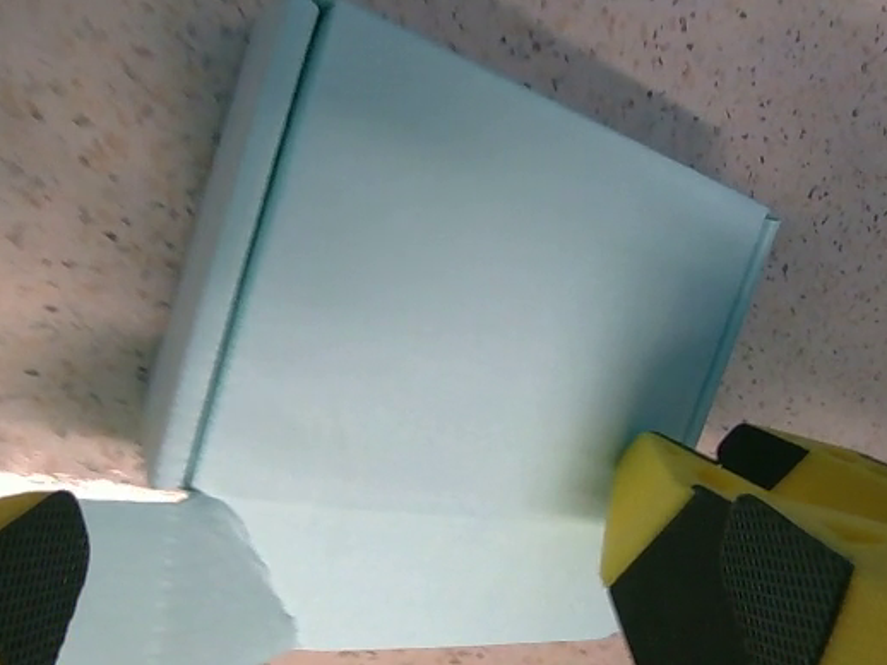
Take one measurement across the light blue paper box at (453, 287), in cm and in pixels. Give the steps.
True size ≈ 14.4 cm
Opposite edges: (299, 642), (536, 96)
Size in the image = √((536 - 299)² + (642 - 96)²) = 595 px
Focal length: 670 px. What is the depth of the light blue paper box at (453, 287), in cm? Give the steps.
Depth = focal length · true size / size in the image = 670 · 14.4 / 595 = 16.2 cm
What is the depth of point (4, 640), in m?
0.075
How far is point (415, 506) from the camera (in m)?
0.162
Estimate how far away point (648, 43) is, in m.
0.212
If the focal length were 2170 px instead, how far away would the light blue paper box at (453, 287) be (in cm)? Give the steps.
Depth = focal length · true size / size in the image = 2170 · 14.4 / 595 = 52.5 cm
